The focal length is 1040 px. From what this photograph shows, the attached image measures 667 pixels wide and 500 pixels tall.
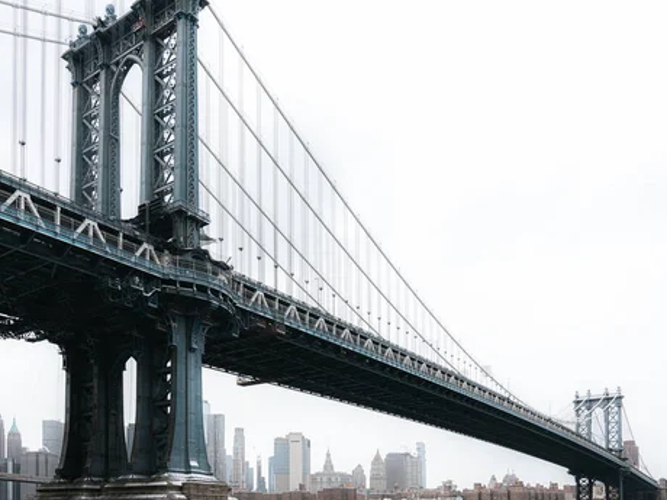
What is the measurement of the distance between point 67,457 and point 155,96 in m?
19.6

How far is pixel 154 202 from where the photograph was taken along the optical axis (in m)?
52.2

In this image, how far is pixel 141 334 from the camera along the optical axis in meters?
50.6

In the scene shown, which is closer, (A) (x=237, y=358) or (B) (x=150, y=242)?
(B) (x=150, y=242)

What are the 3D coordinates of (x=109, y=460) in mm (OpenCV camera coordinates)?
(-11489, 10786, 52909)

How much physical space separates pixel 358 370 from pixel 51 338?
2765 cm

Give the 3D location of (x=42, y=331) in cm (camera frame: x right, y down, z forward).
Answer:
(-1527, 427, 5409)

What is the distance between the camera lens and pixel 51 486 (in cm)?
5375

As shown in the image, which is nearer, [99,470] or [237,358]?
[99,470]

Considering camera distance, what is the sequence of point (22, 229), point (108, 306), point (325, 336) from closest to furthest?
point (22, 229) < point (108, 306) < point (325, 336)

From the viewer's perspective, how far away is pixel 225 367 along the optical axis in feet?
234

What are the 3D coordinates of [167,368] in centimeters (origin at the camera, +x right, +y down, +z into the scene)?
(-814, 583, 5068)

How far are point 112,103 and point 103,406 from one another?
16.9 m

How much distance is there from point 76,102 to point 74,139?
2.44 meters

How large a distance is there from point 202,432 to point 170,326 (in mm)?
5245

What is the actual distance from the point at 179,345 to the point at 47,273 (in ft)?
23.1

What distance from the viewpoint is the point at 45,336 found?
55018 millimetres

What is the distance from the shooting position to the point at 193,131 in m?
52.2

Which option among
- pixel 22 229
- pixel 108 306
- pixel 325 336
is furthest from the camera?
pixel 325 336

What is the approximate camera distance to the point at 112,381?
54175mm

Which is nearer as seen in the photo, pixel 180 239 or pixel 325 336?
pixel 180 239

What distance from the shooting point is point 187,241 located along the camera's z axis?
51.4 meters

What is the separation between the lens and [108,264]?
4694 centimetres
